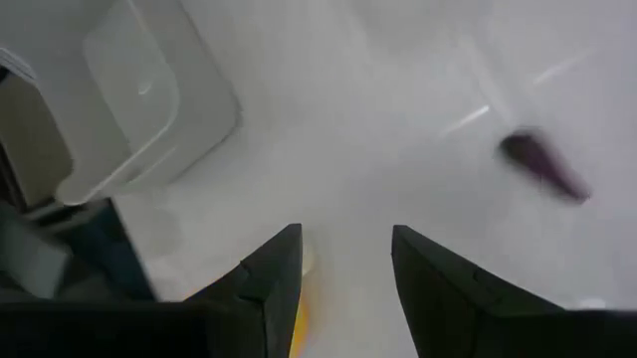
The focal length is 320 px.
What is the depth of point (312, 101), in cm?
25.8
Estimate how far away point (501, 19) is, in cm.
20.7
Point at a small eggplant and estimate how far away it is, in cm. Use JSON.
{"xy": [542, 165], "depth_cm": 20.4}
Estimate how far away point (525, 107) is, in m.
0.21
